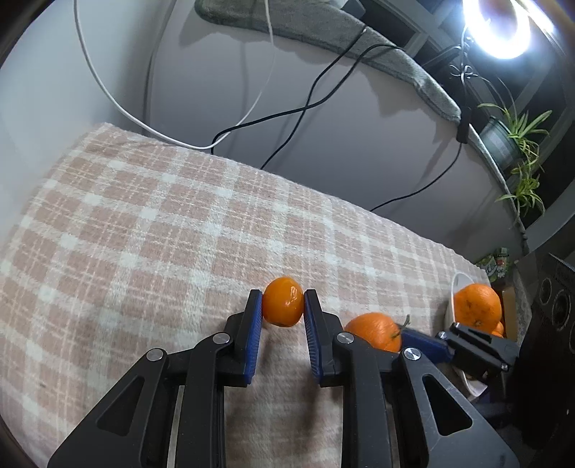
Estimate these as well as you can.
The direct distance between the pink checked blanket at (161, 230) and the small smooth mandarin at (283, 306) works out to 0.093 m.
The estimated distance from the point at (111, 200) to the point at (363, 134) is 0.352 m.
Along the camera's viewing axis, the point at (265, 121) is 0.306 m out.
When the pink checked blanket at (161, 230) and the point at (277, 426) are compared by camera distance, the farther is the pink checked blanket at (161, 230).
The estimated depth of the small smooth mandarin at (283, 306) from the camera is 0.116 m.
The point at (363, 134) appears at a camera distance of 0.317 m.
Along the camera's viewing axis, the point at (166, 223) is 0.135 m out.
